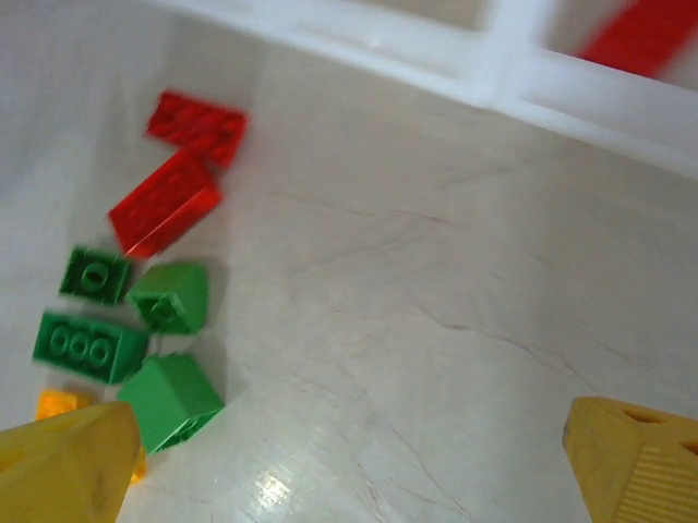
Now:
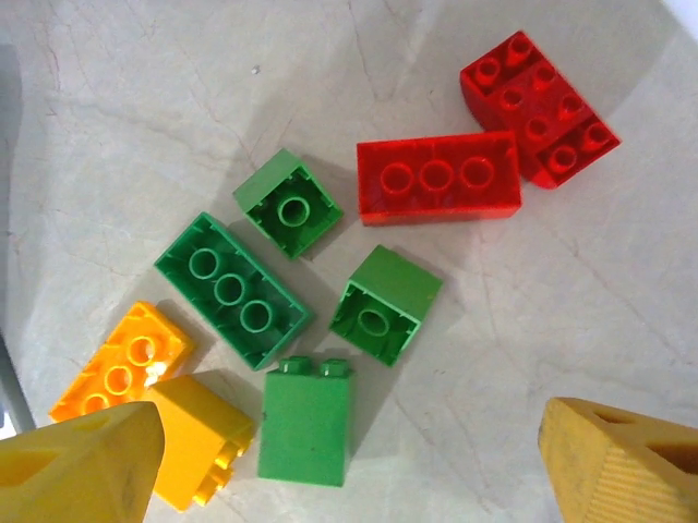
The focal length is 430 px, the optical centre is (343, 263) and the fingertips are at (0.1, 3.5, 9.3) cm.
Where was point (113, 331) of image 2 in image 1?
[34, 417]
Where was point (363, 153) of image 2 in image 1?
[116, 218]
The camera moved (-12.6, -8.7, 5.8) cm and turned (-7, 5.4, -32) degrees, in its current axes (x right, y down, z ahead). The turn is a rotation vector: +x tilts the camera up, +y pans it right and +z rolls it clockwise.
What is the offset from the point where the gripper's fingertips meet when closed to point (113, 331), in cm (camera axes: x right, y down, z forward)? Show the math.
Same point in image 1: (34, 417)
Lens distortion: small
Without the rotation = (34, 417) rotated by (7, -5.4, 32) degrees = (-50, 164)
Parallax in y = 164 - 331 = -167 px
Pixels from centre = 164 - 263 = -99 px
Depth = (focal length · move down - pixels from centre · move ahead) / parallax = (430 · (-8.7) - (-99) · 5.8) / (-167) = (-3741 - (-574.2)) / (-167) = -3166.8 / (-167) = 19.0 cm
Right of the camera ≈ -10.3 cm
Down from the camera ≈ 3.1 cm
Offset = (right, down, depth) - fingertips = (-10.3, 3.1, 19.0) - (0.1, 3.5, 9.3) = (-10.4, -0.4, 9.7) cm
Between the fingers? no
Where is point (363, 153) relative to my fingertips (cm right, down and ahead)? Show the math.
Same point in image 1: (116, 218)
Lens distortion: small
Without the rotation = (116, 218) rotated by (7, -5.4, 32) degrees = (133, 26)
Parallax in x = 133 - 363 = -230 px
Pixels from centre = 133 - 343 = -210 px
Depth = (focal length · move right - pixels from centre · move ahead) / parallax = (430 · (-12.6) - (-210) · 5.8) / (-230) = (-5418 - (-1218)) / (-230) = -4200 / (-230) = 18.3 cm
Right of the camera = (x - centre x) · depth / focal length = (363 - 343) · 18.3 / 430 = 0.9 cm
Down from the camera = (y - centre y) · depth / focal length = (153 - 263) · 18.3 / 430 = -4.7 cm
Offset = (right, down, depth) - fingertips = (0.9, -4.7, 18.3) - (0.1, 3.5, 9.3) = (0.8, -8.2, 9.0) cm
Between the fingers? no
